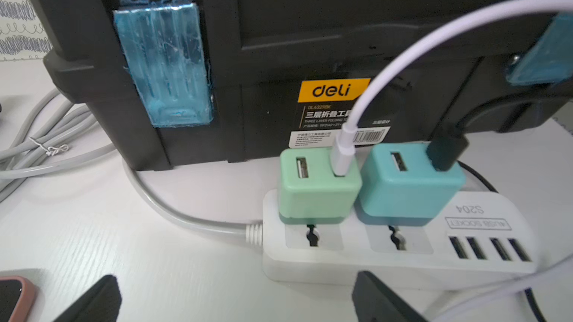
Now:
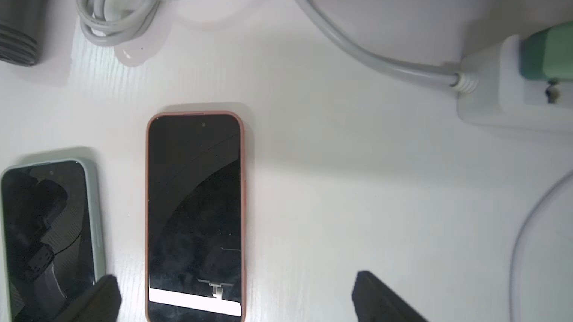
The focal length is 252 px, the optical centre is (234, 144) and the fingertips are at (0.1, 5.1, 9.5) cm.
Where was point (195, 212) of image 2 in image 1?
out of view
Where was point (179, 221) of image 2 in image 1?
out of view
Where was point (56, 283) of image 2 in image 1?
out of view
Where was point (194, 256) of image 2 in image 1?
out of view
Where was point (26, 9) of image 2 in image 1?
out of view
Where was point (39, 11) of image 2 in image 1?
out of view
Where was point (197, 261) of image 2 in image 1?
out of view
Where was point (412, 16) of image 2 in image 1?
[221, 186]
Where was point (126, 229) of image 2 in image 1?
out of view
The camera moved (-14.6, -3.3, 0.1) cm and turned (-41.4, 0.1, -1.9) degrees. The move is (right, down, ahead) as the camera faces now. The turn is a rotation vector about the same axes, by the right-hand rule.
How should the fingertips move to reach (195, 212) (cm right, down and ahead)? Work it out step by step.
Same point in image 1: out of view, so can't triangulate
Depth by eye ≈ 18.7 cm
Right of the camera ≈ -2.9 cm
Down from the camera ≈ 4.7 cm
Offset = (right, down, depth) - fingertips = (-2.9, 4.7, 18.7) - (0.1, 5.1, 9.5) = (-3.0, -0.4, 9.2) cm
Between the fingers? no
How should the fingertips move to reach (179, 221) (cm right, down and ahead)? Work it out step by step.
Same point in image 1: out of view, so can't triangulate
Depth by eye ≈ 18.7 cm
Right of the camera ≈ -4.0 cm
Down from the camera ≈ 5.3 cm
Offset = (right, down, depth) - fingertips = (-4.0, 5.3, 18.7) - (0.1, 5.1, 9.5) = (-4.1, 0.2, 9.2) cm
Between the fingers? no
